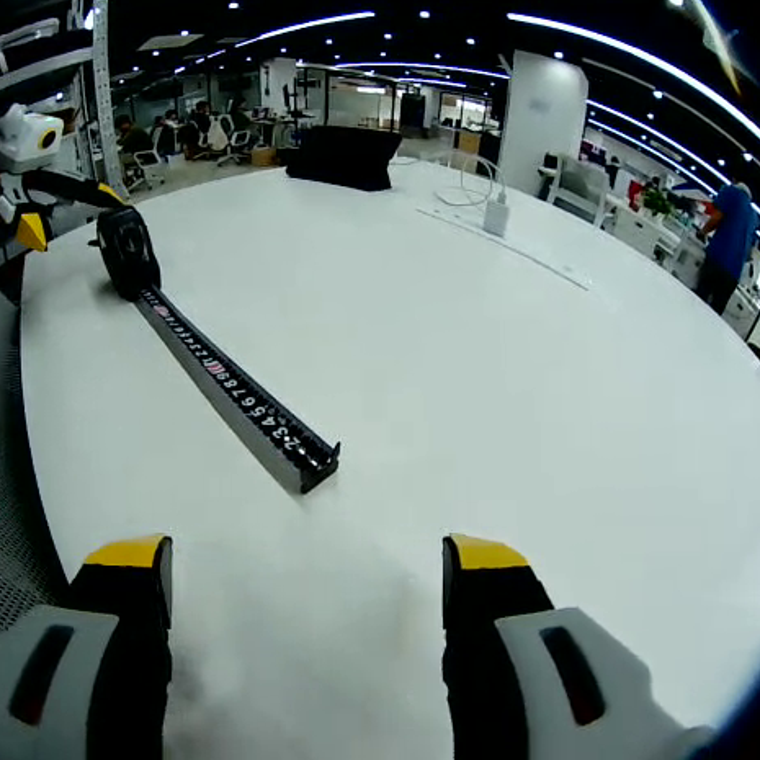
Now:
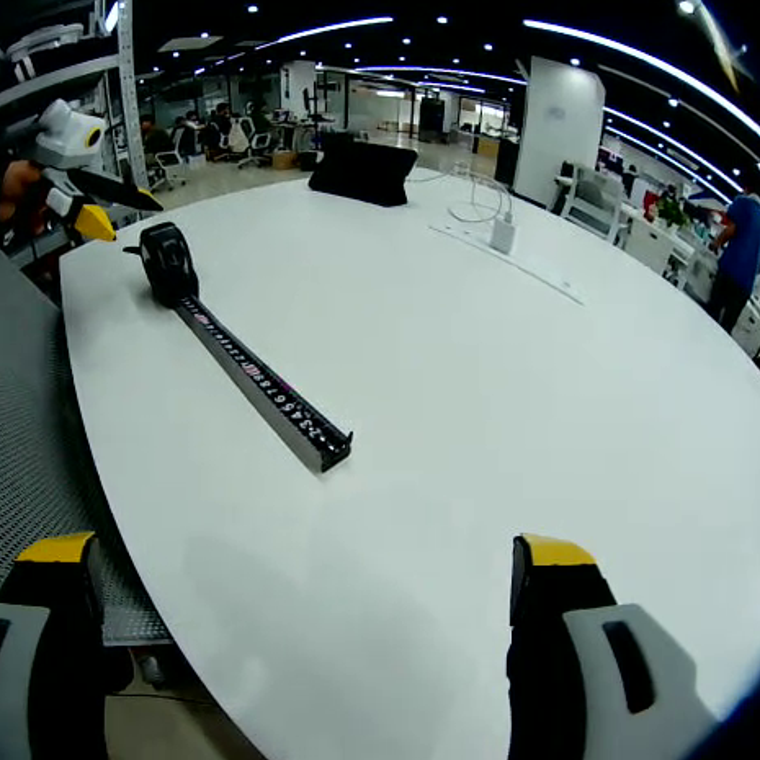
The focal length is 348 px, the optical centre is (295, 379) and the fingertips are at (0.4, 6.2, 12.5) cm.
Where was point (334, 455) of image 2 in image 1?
[317, 472]
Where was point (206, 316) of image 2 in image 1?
[167, 307]
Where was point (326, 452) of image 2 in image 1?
[307, 469]
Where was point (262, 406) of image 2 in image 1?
[227, 411]
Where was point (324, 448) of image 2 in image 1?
[304, 464]
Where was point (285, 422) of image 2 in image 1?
[254, 431]
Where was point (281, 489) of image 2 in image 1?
[256, 514]
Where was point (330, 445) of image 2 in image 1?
[312, 459]
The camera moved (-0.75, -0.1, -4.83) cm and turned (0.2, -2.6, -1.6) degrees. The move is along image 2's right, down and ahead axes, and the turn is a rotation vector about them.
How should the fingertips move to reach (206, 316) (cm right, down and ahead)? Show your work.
In image 1: (167, 307)
Lens distortion: too large to triangulate
Estimated depth ≈ 33.9 cm
Right of the camera ≈ -9.0 cm
Down from the camera ≈ -6.4 cm
Offset = (right, down, depth) - fingertips = (-9.0, -6.4, 33.9) - (0.4, 6.2, 12.5) = (-9.4, -12.6, 21.4) cm
If I closed now, would that point be between the fingertips? no
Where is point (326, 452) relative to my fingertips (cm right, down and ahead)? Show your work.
In image 1: (307, 469)
Lens distortion: small
Corrected for the turn = (307, 469) rotated by (-0.2, 2.6, 1.6) degrees = (320, 471)
Disparity in y = 471 - 452 = 19 px
Pixels from centre = 471 - 379 = 92 px
Depth = (focal length * move down - pixels from centre * move ahead) / disparity = (348 * (-0.1) - 92 * (-4.83)) / 19 = (-34.8 - (-444.36)) / 19 = 409.56 / 19 = 21.6 cm
Right of the camera = (x - centre x) * depth / focal length = (326 - 295) * 21.6 / 348 = 1.9 cm
Down from the camera = (y - centre y) * depth / focal length = (452 - 379) * 21.6 / 348 = 4.5 cm
Offset = (right, down, depth) - fingertips = (1.9, 4.5, 21.6) - (0.4, 6.2, 12.5) = (1.5, -1.7, 9.1) cm
If I closed now, would that point be between the fingertips? no
